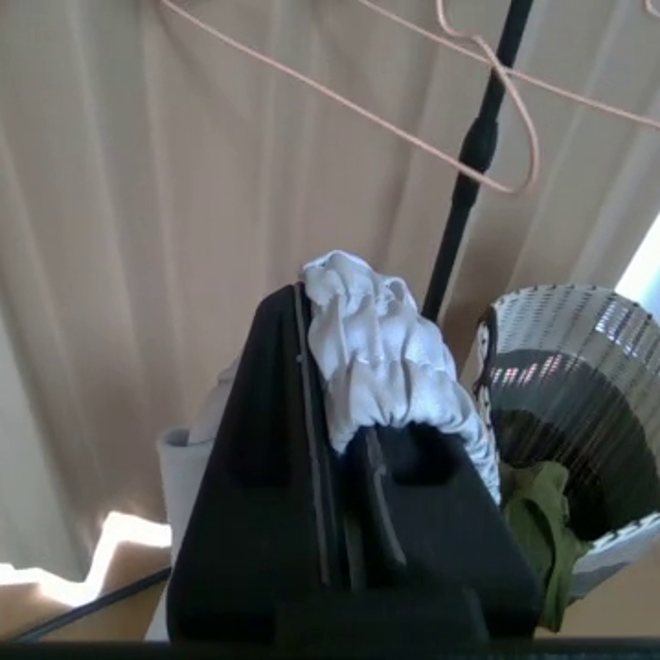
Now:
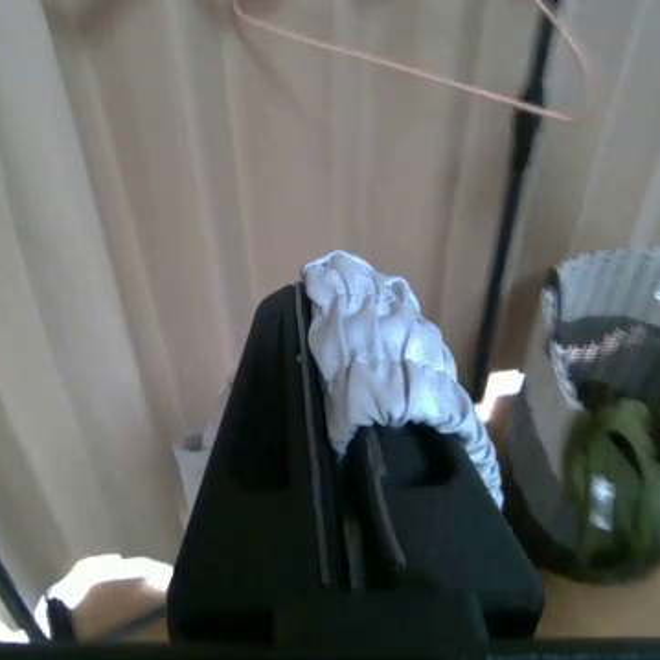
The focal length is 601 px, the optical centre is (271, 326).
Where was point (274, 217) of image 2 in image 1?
[195, 227]
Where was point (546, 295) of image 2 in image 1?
[482, 331]
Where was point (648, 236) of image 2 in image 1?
[591, 269]
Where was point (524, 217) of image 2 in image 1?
[469, 243]
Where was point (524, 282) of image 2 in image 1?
[462, 308]
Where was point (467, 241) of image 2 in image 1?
[407, 264]
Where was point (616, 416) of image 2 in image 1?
[532, 480]
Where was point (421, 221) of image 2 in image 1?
[359, 241]
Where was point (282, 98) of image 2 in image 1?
[209, 99]
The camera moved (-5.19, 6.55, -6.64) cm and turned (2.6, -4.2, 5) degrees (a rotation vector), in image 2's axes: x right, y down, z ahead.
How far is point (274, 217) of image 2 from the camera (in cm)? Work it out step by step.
Same point in image 1: (195, 227)
Lens distortion: small
With the camera's turn undone = (195, 227) rotated by (-2.6, 4.2, -5) degrees = (233, 260)
Parallax in y = 260 − 217 = 43 px
Pixels from centre = 260 − 326 = -66 px
Depth = (focal length × move down − pixels from centre × move ahead) / parallax = (601 × 6.55 − (-66) × (-6.64)) / 43 = (3936.55 − 438.24) / 43 = 3498.31 / 43 = 81.4 cm
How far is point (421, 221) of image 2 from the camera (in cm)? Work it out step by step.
Same point in image 1: (359, 241)
Lens distortion: small
With the camera's turn undone = (359, 241) rotated by (-2.6, 4.2, -5) degrees = (397, 258)
Parallax in y = 258 − 221 = 37 px
Pixels from centre = 258 − 326 = -68 px
Depth = (focal length × move down − pixels from centre × move ahead) / parallax = (601 × 6.55 − (-68) × (-6.64)) / 37 = (3936.55 − 451.52) / 37 = 3485.03 / 37 = 94.2 cm
